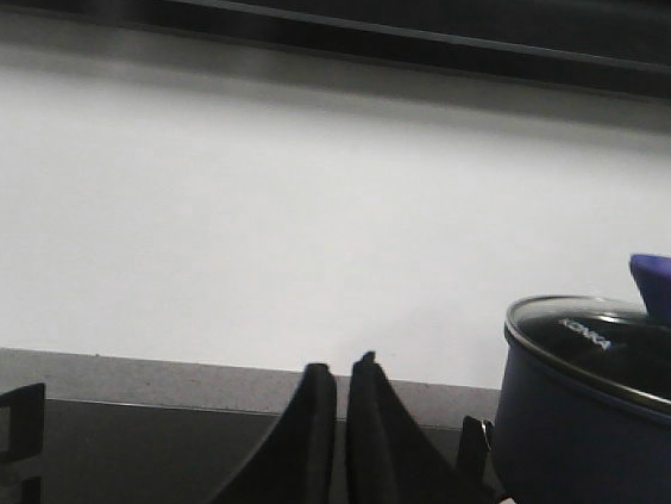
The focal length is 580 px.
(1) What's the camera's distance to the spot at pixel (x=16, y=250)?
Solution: Around 537 millimetres.
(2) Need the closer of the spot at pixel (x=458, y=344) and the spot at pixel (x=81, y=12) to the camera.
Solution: The spot at pixel (x=81, y=12) is in front.
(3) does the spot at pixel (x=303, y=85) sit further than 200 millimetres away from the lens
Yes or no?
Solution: Yes.
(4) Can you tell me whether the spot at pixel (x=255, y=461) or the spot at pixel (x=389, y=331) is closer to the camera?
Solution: That's the spot at pixel (x=255, y=461).
